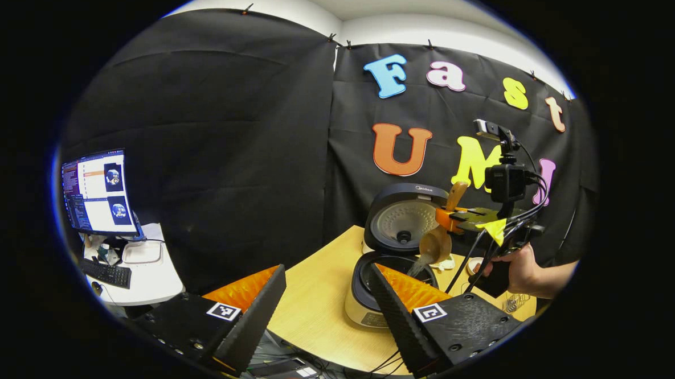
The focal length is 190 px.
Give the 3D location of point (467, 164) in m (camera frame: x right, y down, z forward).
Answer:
(0.658, -0.142, 0.742)

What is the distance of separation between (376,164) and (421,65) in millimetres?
741

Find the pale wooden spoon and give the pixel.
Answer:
(435, 244)

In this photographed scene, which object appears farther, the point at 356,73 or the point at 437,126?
the point at 356,73

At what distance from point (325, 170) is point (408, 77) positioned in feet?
2.609

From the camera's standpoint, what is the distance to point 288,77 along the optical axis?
0.723 m

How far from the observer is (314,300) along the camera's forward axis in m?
0.409

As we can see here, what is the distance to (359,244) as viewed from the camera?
747 mm

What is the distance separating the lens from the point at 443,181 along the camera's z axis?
2.663 ft

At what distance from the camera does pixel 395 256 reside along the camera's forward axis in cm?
47.5

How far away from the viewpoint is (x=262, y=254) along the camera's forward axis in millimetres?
893

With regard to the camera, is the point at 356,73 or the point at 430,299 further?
the point at 356,73

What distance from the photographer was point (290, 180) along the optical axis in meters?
0.906

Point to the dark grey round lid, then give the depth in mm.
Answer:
(404,219), 421 mm

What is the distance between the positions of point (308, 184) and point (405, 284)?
91.9 centimetres

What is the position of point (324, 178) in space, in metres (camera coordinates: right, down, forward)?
(-0.074, -0.074, 1.064)

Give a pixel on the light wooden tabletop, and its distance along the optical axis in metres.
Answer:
[318, 302], 0.404 metres

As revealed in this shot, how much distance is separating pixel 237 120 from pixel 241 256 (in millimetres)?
758

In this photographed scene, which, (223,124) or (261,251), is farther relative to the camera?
(261,251)

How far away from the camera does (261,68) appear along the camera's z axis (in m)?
0.609
